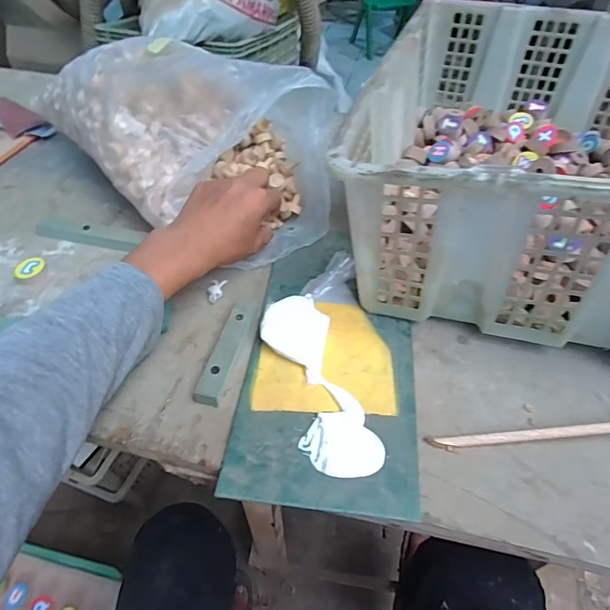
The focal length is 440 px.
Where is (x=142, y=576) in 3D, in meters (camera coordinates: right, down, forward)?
(-0.184, 0.306, 0.499)

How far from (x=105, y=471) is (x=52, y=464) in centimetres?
64.6

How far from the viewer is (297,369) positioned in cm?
39.1

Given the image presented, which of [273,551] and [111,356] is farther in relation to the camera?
[273,551]

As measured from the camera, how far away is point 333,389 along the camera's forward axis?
0.374 m

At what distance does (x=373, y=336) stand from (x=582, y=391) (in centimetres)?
18.4

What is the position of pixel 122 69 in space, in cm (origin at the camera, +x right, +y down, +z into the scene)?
(-19.8, -25.5, 47.9)

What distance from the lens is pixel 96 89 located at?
48.3 centimetres

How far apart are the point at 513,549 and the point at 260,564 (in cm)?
61.4

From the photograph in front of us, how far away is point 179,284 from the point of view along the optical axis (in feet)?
1.208

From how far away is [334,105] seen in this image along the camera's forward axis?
17.33 inches

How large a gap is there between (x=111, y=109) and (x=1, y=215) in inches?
7.87

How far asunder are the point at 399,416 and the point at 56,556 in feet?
2.248

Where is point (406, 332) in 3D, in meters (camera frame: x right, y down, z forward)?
(0.096, 0.026, 0.419)

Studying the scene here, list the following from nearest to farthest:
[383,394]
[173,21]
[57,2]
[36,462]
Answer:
[36,462] → [383,394] → [173,21] → [57,2]

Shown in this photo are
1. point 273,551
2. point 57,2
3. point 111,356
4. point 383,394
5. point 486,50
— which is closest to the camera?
point 111,356

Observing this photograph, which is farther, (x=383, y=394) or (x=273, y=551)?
(x=273, y=551)

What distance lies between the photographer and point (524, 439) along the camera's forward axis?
0.341 m

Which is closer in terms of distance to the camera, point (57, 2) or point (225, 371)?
point (225, 371)

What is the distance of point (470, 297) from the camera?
392 mm

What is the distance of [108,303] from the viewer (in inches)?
12.67

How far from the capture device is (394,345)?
0.408m

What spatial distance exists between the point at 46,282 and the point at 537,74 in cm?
67.8
